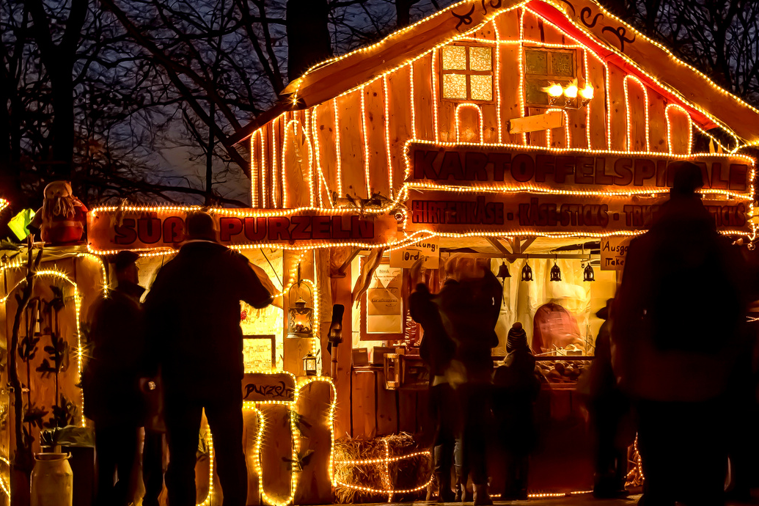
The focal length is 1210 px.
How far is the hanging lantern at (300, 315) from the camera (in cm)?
1105.5
